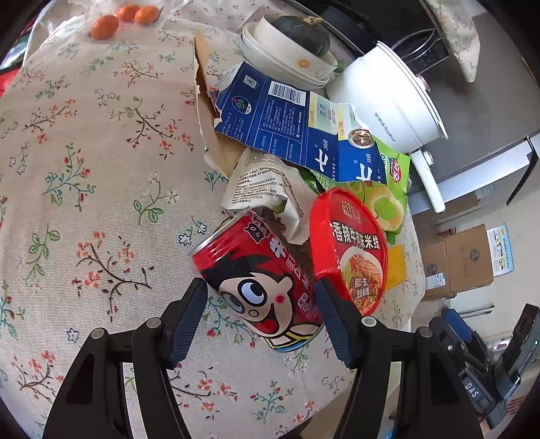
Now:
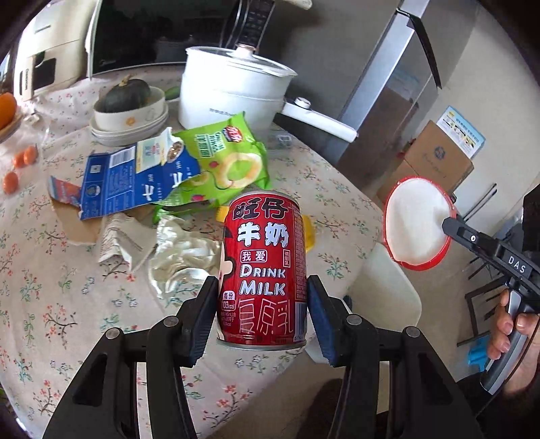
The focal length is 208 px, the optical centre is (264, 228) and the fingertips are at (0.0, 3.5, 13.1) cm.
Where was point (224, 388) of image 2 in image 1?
[305, 404]
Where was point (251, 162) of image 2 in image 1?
[396, 211]
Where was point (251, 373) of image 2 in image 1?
[329, 392]
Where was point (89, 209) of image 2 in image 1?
[232, 125]
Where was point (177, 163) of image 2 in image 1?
[367, 156]
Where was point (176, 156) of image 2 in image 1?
[363, 144]
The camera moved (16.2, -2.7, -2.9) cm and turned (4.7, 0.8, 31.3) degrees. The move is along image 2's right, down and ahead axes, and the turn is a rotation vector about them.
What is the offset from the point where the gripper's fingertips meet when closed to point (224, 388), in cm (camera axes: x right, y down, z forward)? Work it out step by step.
Same point in image 1: (305, 404)
Lens distortion: too large to triangulate
Estimated depth ≈ 15.9 cm
Right of the camera ≈ -4.0 cm
Down from the camera ≈ 16.1 cm
Offset = (right, down, depth) - fingertips = (-4.0, 16.1, 15.9) - (0.0, 3.5, 13.1) = (-4.0, 12.6, 2.8) cm
If I closed now, would that point be between the fingertips? no
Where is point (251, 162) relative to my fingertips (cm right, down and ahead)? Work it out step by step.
Same point in image 1: (396, 211)
Lens distortion: too large to triangulate
Estimated depth ≈ 27.2 cm
Right of the camera ≈ -1.7 cm
Down from the camera ≈ -8.8 cm
Offset = (right, down, depth) - fingertips = (-1.7, -8.8, 27.2) - (0.0, 3.5, 13.1) = (-1.7, -12.3, 14.1) cm
If I closed now, would that point be between the fingertips? no
